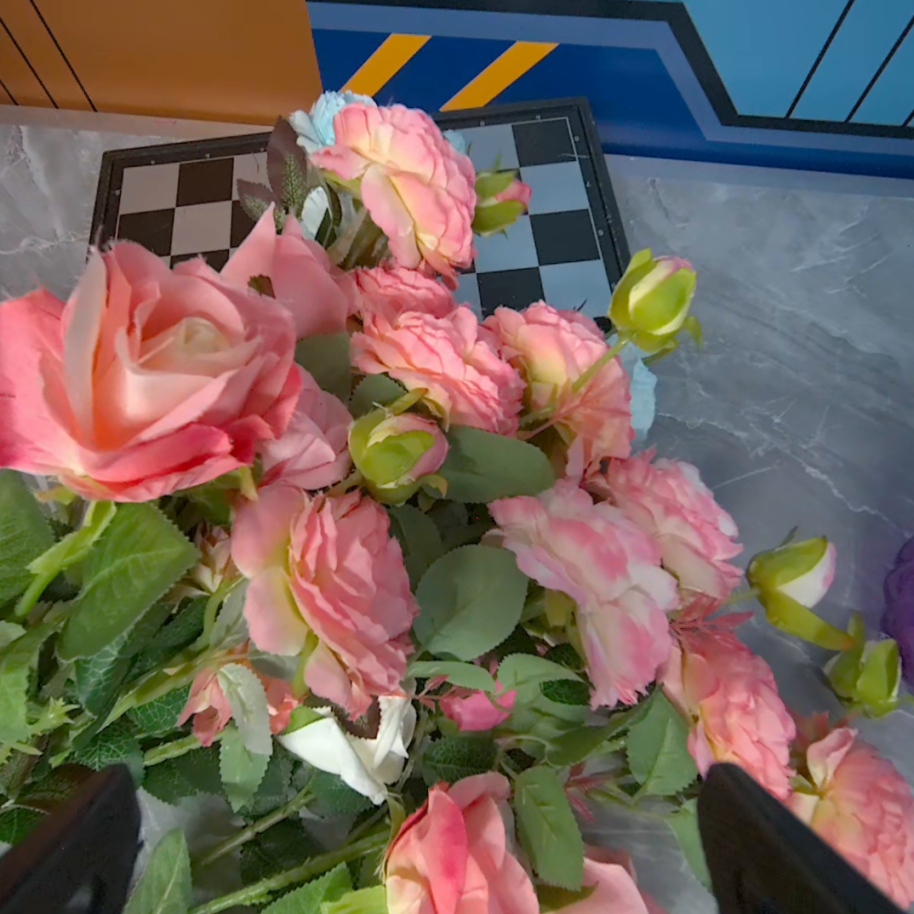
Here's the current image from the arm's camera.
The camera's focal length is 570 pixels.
direction to move the pink bloom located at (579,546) to reach the pink rose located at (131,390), left or right: left
The gripper backs away from the checkerboard located at (165,198) by moving to the right.
the depth move for the pink rose to reach the checkerboard located at (165,198), relative to the camera, is farther
